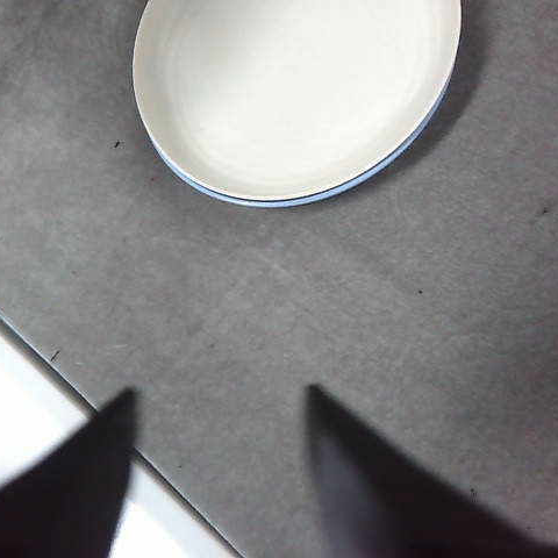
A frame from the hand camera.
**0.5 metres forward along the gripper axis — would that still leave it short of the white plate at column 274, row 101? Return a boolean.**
false

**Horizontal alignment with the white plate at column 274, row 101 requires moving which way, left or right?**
Right!

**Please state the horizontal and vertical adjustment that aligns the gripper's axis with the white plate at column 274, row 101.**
0.037 metres to the right and 0.055 metres up

